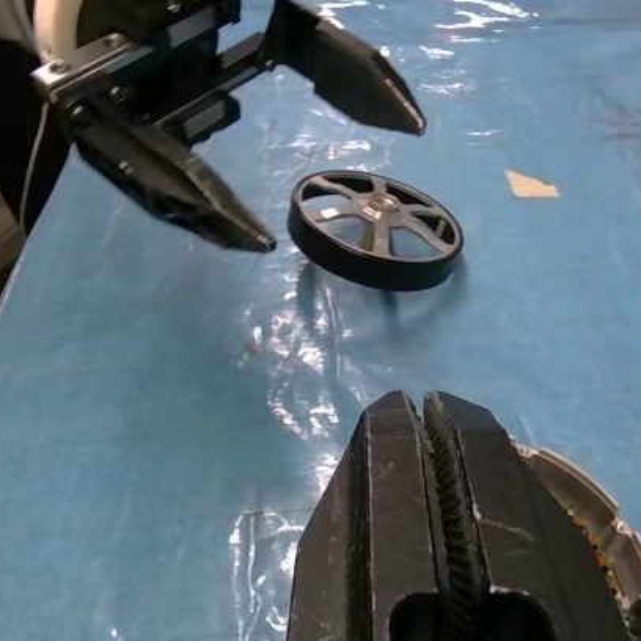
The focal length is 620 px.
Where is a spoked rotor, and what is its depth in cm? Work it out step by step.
Position in the image: (376, 230)
Edge pixels: (291, 207), (459, 255)
Span in the image = √((459 - 291)² + (255 - 207)²) = 175 px
Real span ≈ 7.8 cm
Distance from the camera = focal length · real span / span in the image = 620 · 7.8 / 175 = 27.6 cm
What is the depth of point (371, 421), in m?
0.082
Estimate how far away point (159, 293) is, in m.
0.296
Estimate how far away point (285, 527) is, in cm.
21.2
